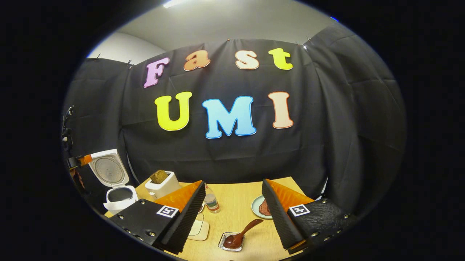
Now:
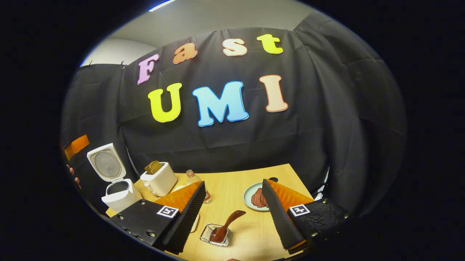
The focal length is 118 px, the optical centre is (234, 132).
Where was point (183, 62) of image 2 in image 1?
[194, 70]
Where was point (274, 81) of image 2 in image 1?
[282, 98]
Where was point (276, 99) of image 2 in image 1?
[282, 116]
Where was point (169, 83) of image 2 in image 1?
[178, 91]
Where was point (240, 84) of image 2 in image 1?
[250, 99]
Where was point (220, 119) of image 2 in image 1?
[228, 133]
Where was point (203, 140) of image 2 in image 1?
[210, 152]
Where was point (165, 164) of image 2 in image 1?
[171, 173]
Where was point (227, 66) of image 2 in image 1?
[239, 80]
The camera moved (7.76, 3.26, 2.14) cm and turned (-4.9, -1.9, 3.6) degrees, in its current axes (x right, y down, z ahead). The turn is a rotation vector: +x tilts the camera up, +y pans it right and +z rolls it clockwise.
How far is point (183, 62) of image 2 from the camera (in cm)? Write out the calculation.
Match in image 1: (194, 70)
Lens distortion: too large to triangulate
Estimated depth ≈ 69.5 cm
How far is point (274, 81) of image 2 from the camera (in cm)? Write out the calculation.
Match in image 1: (282, 98)
Lens distortion: too large to triangulate
Estimated depth ≈ 70.1 cm
